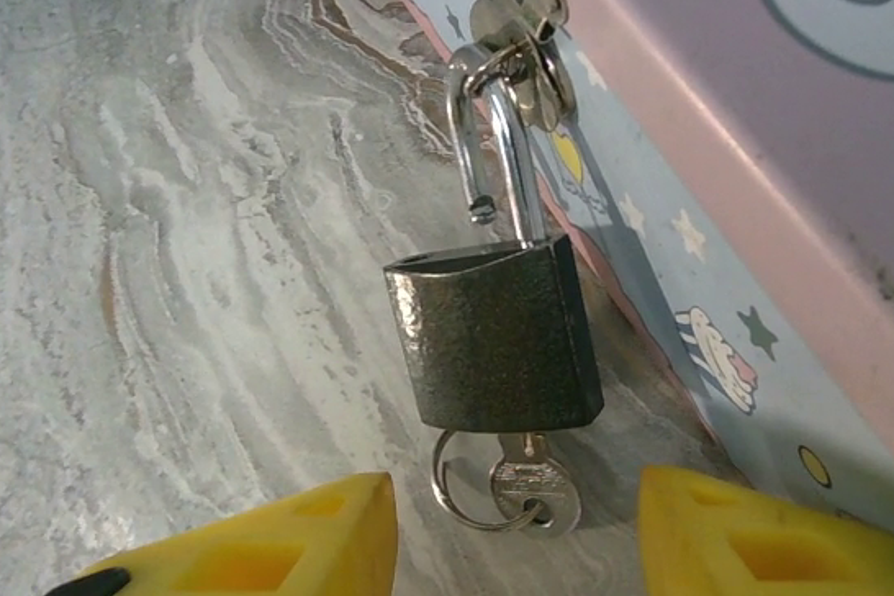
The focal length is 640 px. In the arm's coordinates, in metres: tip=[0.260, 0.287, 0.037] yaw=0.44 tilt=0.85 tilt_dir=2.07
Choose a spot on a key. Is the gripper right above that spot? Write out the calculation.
Key: at (534, 485)
Spot straight below the gripper: (525, 506)
Offset right in the image ≈ 0.003 m
Offset up in the image ≈ 0.003 m
Image right, in the arm's axes = (cos(yaw), sin(yaw)) = (cos(0.44), sin(0.44)) = (0.905, 0.426)
Image up, in the arm's axes = (-sin(yaw), cos(yaw)) = (-0.426, 0.905)
Move = offset right * image right + offset up * image up = 0.003 * (0.905, 0.426) + 0.003 * (-0.426, 0.905) = (0.001, 0.004) m
Goal = tip + move = (0.260, 0.287) + (0.001, 0.004) = (0.261, 0.291) m
Distance to move = sqrt(0.001^2 + 0.004^2) = 0.004 m
Lined up (within 0.02 m)? 0.004 < 0.02, so yes
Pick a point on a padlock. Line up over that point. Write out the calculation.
Padlock: at (493, 333)
Spot straight below the gripper: (525, 506)
Offset right in the image ≈ -0.002 m
Offset up in the image ≈ 0.022 m
Image right, in the arm's axes = (cos(yaw), sin(yaw)) = (cos(0.44), sin(0.44)) = (0.905, 0.426)
Image up, in the arm's axes = (-sin(yaw), cos(yaw)) = (-0.426, 0.905)
Move = offset right * image right + offset up * image up = -0.002 * (0.905, 0.426) + 0.022 * (-0.426, 0.905) = (-0.011, 0.019) m
Goal = tip + move = (0.260, 0.287) + (-0.011, 0.019) = (0.249, 0.306) m
Distance to move = sqrt((-0.011)^2 + 0.019^2) = 0.022 m
Already lined up (within 0.02 m)? 0.022 >= 0.02, so no
